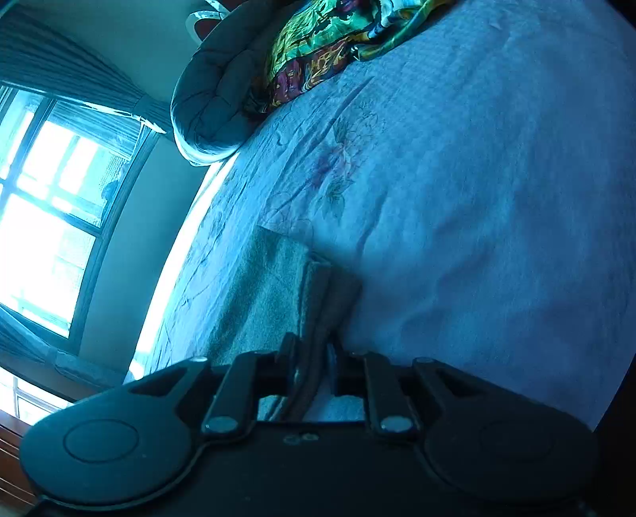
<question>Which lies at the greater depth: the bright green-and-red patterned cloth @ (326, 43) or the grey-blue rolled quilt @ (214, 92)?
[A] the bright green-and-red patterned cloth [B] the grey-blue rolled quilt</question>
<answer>[B]</answer>
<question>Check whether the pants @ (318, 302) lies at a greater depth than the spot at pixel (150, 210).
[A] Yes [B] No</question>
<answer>[B]</answer>
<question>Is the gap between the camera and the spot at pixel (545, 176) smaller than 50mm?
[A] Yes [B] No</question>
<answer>[B]</answer>
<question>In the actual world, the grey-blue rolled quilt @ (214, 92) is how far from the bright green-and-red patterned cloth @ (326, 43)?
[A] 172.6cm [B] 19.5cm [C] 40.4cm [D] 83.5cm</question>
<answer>[C]</answer>
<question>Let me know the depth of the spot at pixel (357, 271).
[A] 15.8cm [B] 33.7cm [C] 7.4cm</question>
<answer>[A]</answer>
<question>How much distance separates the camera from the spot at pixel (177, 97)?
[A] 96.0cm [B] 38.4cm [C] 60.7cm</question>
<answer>[C]</answer>
